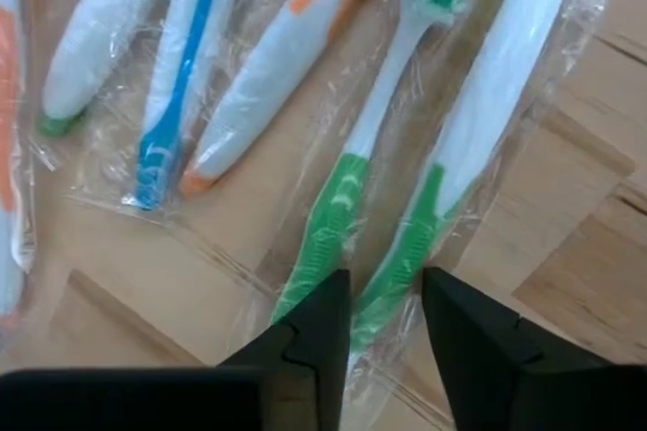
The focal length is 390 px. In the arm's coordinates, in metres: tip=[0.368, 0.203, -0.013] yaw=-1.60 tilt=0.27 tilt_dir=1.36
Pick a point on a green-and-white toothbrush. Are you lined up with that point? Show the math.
Green-and-white toothbrush: at (478, 119)
Where the gripper would land: (395, 281)
Error right in the image ≈ 0.019 m
Error up in the image ≈ 0.046 m
Image right, in the arm's axes = (cos(yaw), sin(yaw)) = (cos(-1.60), sin(-1.60)) = (-0.029, -1.000)
Image up, in the arm's axes = (-sin(yaw), cos(yaw)) = (1.000, -0.029)
Move = error right · image right + error up · image up = 0.019 · (-0.029, -1.000) + 0.046 · (1.000, -0.029) = (0.045, -0.020) m
Goal = tip + move = (0.368, 0.203) + (0.045, -0.020) = (0.413, 0.183) m
Length of the move = √(0.045² + (-0.020)²) = 0.049 m
Lined up (within 0.02 m)? 0.049 ≥ 0.02, so no
